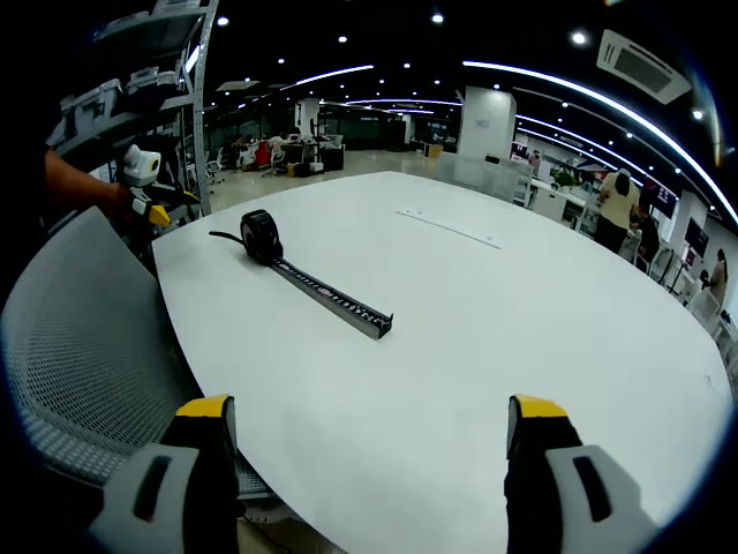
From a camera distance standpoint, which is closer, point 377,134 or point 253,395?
point 253,395

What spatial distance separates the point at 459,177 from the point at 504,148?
4.84 meters

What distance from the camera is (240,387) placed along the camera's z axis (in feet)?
0.68

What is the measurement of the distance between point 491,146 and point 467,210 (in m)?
5.42

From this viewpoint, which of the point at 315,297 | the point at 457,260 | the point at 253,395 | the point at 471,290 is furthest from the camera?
the point at 457,260

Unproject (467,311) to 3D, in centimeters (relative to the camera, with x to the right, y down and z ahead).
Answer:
(13.5, 3.6, 32.5)

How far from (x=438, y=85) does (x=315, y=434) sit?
6.89 meters

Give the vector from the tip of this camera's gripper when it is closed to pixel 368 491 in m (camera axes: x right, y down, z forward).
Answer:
(-0.007, 0.100, 0.016)

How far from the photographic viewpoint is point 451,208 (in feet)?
2.39

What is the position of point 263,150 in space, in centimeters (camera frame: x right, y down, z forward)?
(-245.0, -305.4, 452.2)

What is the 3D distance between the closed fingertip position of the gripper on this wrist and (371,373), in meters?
0.12

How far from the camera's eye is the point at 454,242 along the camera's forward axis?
1.672 feet

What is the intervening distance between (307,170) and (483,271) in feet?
15.50

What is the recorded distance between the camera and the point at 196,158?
79.0 cm

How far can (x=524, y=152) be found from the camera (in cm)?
470.1

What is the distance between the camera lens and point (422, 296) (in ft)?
1.14

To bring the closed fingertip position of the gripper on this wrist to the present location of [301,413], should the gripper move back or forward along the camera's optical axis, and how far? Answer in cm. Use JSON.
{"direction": "forward", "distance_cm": 6.9}

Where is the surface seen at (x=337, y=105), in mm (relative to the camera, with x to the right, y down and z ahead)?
(-896, -4683, 5048)

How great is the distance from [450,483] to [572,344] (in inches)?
11.06

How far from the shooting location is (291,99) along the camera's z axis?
4.81 m

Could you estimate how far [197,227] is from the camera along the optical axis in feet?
1.75

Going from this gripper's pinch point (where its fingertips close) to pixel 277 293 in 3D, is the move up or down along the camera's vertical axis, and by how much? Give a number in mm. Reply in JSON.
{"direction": "up", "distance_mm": 50}

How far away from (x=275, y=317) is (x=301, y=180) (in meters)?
4.37

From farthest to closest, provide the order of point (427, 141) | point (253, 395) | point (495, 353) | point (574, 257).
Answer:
point (427, 141), point (574, 257), point (495, 353), point (253, 395)

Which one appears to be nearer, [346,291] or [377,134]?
[346,291]

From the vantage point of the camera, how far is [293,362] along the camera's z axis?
241 mm

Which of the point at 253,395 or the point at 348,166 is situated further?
the point at 348,166
